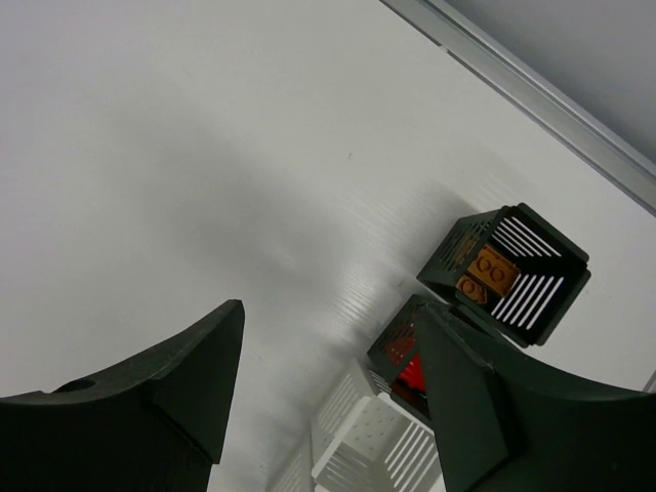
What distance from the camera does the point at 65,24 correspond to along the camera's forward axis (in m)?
0.372

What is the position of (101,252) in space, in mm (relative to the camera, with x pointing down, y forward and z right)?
(1, 372, -217)

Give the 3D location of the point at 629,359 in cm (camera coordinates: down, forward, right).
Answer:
(11.1, 41.1, 30.3)

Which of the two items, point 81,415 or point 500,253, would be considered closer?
point 81,415

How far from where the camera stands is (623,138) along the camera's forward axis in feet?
1.391

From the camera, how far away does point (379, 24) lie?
0.396 m

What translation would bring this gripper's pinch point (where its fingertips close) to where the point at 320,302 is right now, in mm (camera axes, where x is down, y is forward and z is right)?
(28, 238, -12)

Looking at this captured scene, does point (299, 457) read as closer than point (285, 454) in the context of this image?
Yes

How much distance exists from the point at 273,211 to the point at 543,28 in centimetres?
31.2

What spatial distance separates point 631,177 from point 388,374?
339 mm

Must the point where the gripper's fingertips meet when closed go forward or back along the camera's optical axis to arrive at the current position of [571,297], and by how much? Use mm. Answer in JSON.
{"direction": "forward", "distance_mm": 146}

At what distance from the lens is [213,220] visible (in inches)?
14.97

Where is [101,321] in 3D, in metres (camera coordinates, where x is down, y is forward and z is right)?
(0.065, 0.371, -0.217)

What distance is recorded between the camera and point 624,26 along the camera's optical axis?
332 mm

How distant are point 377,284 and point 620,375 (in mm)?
270

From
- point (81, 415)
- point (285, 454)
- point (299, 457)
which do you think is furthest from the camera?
point (285, 454)

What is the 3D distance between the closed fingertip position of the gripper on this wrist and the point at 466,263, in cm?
17.3

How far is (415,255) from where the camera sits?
39.5cm

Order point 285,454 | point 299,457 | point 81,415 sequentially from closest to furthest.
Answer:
point 81,415 < point 299,457 < point 285,454

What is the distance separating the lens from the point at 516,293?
36.5 centimetres

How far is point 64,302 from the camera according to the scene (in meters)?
0.369

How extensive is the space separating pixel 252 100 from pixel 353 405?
28.8 centimetres

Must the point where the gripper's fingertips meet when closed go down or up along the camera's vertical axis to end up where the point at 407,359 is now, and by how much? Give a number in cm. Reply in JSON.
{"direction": "down", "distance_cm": 5.6}

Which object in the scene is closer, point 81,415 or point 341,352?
point 81,415

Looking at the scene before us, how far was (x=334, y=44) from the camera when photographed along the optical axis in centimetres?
39.2

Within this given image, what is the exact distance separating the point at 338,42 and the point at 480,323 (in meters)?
0.294

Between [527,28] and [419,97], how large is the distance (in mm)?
125
